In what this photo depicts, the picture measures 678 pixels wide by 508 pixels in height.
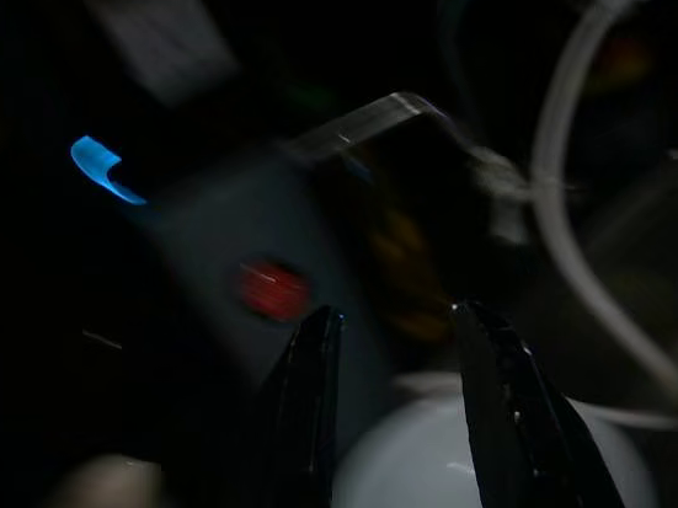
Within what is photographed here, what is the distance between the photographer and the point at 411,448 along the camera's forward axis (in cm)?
31.6

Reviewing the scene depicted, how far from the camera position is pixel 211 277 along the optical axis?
0.332 m

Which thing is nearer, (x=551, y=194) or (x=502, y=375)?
(x=502, y=375)

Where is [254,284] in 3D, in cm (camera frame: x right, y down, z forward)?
(-5.6, 2.0, 33.3)

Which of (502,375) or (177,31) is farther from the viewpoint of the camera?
(177,31)

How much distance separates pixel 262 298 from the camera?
13.31 inches

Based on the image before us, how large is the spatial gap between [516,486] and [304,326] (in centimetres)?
4.7

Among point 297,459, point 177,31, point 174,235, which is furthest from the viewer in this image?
point 177,31

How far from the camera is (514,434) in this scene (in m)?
0.070

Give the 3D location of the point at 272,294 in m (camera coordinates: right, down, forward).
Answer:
(-0.045, 0.027, 0.339)

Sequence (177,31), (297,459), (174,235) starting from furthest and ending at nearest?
(177,31) → (174,235) → (297,459)

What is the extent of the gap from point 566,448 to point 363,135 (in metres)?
0.312

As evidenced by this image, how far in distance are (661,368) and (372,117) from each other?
0.265m

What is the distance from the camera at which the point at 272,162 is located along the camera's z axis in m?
0.328

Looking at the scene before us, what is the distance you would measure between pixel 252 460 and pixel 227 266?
266 mm

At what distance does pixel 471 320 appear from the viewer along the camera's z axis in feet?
0.324

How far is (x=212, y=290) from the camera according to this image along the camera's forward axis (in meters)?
0.338

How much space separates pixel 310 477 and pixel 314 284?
29.3cm

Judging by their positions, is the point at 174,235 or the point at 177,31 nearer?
the point at 174,235

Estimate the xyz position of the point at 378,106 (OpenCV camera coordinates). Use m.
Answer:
(0.029, -0.106, 0.353)

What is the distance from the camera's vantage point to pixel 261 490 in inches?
2.50

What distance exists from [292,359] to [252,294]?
256 mm

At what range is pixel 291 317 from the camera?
1.141 feet
